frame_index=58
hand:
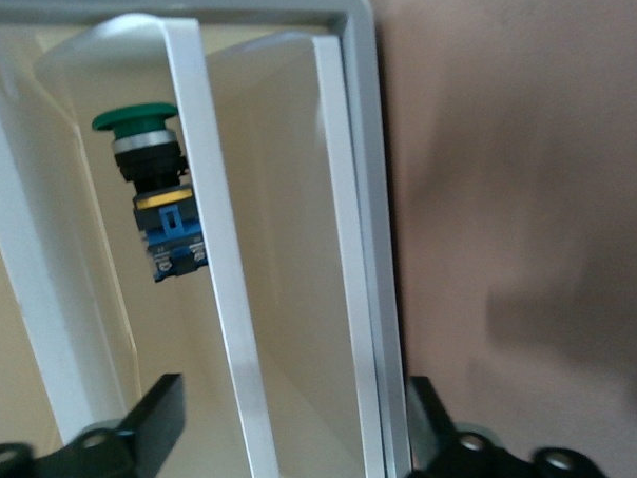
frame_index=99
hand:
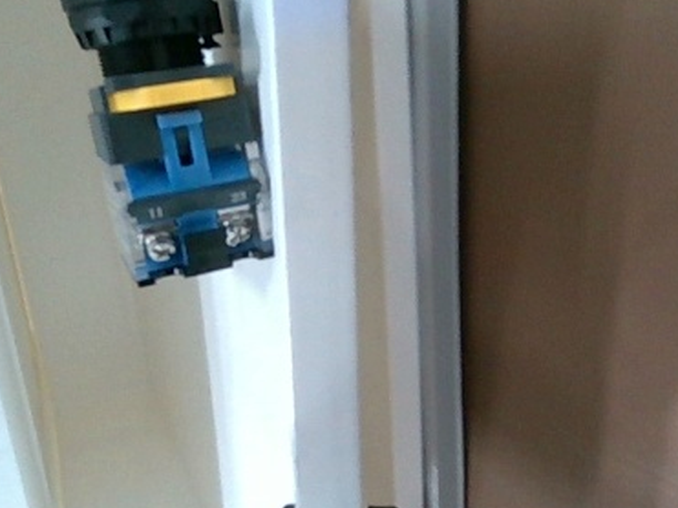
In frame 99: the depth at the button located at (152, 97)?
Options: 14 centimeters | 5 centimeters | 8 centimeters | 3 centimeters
14 centimeters
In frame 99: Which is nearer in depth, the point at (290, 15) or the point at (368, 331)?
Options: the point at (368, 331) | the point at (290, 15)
the point at (290, 15)
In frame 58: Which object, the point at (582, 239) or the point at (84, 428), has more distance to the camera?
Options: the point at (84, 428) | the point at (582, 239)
the point at (84, 428)
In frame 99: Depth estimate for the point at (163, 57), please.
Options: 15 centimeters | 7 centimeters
15 centimeters
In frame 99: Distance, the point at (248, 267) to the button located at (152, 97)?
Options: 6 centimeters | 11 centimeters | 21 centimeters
6 centimeters
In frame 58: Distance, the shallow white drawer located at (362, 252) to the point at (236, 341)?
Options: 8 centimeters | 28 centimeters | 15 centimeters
8 centimeters
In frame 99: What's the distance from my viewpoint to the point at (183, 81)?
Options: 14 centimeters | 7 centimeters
14 centimeters
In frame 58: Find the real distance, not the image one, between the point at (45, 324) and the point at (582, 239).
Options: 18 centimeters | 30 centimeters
18 centimeters
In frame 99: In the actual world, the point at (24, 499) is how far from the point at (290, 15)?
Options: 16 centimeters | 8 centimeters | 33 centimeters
16 centimeters
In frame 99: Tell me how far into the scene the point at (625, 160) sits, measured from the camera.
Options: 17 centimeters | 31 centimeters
17 centimeters
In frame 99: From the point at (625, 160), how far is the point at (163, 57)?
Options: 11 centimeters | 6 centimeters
11 centimeters
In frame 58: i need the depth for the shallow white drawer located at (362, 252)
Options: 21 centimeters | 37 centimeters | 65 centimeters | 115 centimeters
21 centimeters
